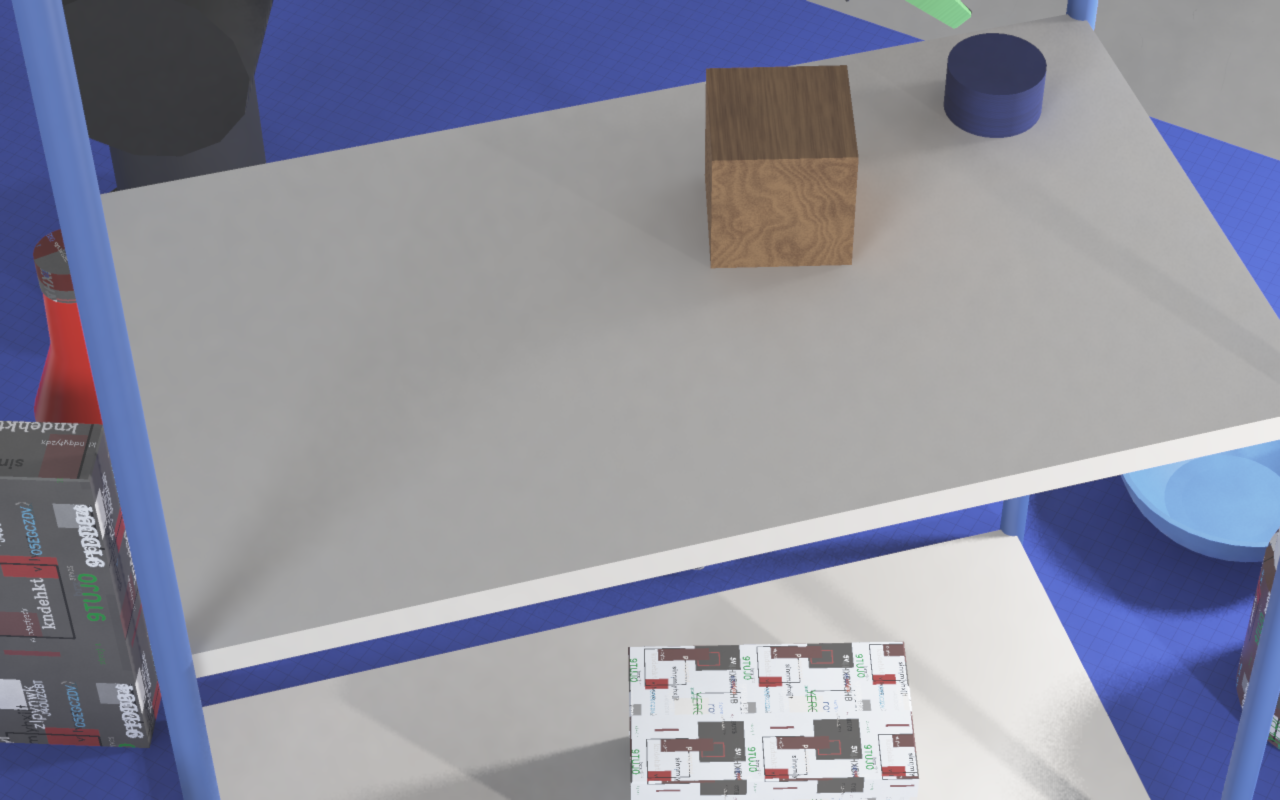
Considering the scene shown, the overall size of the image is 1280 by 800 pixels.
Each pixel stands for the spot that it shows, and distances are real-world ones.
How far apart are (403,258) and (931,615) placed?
15.80 inches

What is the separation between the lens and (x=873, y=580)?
133.1 cm

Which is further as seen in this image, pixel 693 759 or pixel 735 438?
pixel 693 759

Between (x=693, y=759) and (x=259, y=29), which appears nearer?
(x=693, y=759)

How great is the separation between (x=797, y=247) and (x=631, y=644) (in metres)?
0.34

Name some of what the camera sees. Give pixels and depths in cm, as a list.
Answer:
- block (780, 166): 98.5 cm

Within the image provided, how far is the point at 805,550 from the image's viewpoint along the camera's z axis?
136.1 centimetres

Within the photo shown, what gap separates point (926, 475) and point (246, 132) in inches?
22.43

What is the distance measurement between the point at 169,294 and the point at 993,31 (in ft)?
1.16

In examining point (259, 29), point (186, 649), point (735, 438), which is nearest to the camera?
point (186, 649)

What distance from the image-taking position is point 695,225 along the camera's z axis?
103.6cm

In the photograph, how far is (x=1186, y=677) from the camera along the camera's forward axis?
1.30 metres

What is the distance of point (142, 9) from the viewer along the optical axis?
1.30 metres

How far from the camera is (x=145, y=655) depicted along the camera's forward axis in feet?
4.14

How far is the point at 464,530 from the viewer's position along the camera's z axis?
0.93 metres

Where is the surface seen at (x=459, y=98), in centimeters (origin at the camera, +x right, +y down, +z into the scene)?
(-10.6, -17.7, 160.9)

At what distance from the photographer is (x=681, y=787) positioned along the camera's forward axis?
1169mm

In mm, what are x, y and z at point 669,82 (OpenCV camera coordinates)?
(17, -188, 1618)
